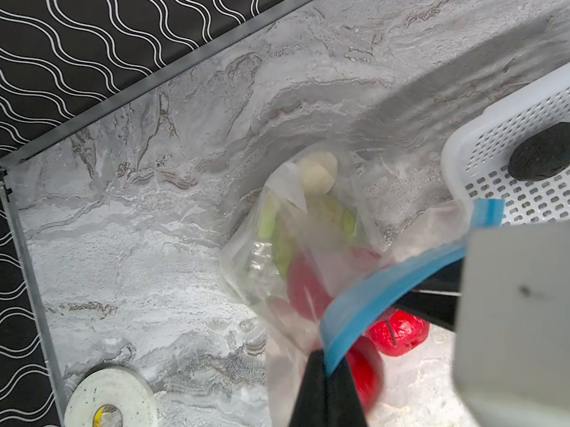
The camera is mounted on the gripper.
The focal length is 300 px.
<question>How far is the table seen at (139, 247) from me, looking through this camera, in mm?</question>
<answer>457</answer>
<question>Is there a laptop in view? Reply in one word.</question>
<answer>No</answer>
<question>Pixel (377, 105) is how far from the camera, in mm?</question>
<answer>386</answer>
<question>depth from camera for pixel (450, 152)
In mm, please.</question>
<answer>260</answer>
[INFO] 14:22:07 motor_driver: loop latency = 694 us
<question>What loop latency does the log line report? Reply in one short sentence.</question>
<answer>The reported loop latency is 694 us.</answer>
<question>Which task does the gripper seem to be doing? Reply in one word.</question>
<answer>Picking</answer>
<question>Could you check if pixel (325, 344) is closer to the camera than 50mm? Yes or no?</question>
<answer>no</answer>
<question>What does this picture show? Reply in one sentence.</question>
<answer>A gripper with a blue strip reaches over a clear plastic bag of red and green items on a grey marble-patterned surface, beside a white perforated basket holding a dark object.</answer>
